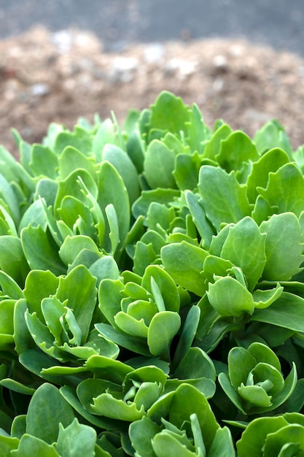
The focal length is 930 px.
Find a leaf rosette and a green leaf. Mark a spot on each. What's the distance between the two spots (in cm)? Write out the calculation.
Leaf rosette: pixel (63, 317), depth ≈ 61.4 cm
Green leaf: pixel (114, 198), depth ≈ 69.4 cm
Difference in the image plane ≈ 8.7 cm
Depth difference = 69.4 - 61.4 = 8.0 cm
Distance = √(difference in the image plane² + depth difference²) = √(8.7² + 8.0²) = 11.8 cm
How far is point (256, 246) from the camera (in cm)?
60.7
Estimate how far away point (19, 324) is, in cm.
61.2
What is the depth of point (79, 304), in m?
0.627
